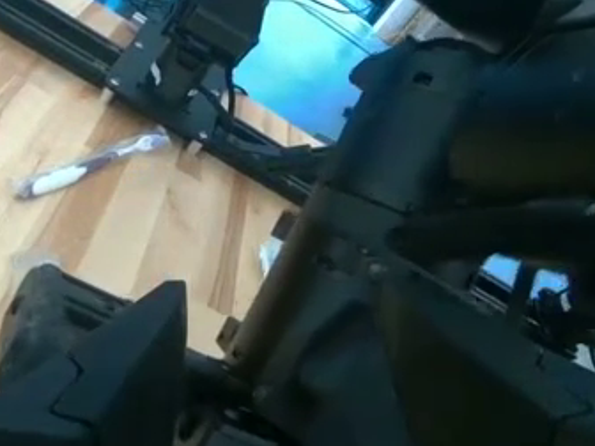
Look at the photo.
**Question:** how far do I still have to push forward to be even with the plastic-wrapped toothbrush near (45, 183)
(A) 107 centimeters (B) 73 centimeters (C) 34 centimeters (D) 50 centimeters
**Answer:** (C)

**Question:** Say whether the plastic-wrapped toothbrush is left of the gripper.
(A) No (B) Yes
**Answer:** (B)

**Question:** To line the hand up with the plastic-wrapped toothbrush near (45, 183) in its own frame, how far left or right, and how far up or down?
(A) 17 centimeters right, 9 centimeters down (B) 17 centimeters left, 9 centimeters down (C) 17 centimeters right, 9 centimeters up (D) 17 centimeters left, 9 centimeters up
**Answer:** (B)

